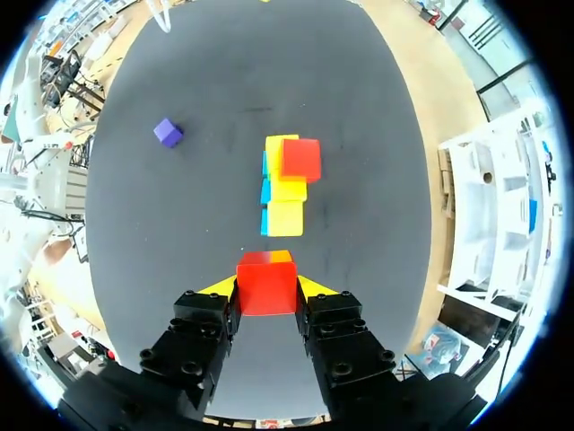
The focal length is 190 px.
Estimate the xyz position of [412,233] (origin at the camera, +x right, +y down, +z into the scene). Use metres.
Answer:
(0.230, 0.042, 0.256)

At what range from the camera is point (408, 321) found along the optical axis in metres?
0.252

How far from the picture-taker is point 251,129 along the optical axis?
0.837 feet

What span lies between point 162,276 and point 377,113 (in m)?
0.441

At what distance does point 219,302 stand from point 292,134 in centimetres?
24.2

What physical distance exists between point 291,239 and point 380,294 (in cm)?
18.2

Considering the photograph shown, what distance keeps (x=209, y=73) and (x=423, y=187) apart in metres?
0.429

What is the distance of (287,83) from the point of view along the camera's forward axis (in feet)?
0.849

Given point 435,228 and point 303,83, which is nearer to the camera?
point 303,83

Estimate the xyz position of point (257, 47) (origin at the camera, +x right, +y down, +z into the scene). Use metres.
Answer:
(-0.032, -0.306, 0.260)

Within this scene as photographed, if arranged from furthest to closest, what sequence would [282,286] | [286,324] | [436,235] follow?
[436,235]
[286,324]
[282,286]

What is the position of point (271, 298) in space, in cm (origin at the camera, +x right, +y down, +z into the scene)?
(-0.2, 4.6, 9.0)

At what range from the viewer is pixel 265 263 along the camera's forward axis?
0.301 feet

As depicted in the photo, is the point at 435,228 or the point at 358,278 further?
the point at 435,228

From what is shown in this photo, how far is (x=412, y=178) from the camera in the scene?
0.259m

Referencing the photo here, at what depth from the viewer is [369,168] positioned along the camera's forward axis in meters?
0.258

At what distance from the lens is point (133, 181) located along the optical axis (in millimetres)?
248

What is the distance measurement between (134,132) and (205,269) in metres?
0.270

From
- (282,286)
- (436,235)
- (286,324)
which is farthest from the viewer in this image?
(436,235)

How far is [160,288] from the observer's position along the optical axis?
9.66 inches

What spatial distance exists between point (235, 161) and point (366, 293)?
281mm

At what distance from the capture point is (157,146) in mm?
251

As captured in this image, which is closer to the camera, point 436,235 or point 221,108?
point 221,108
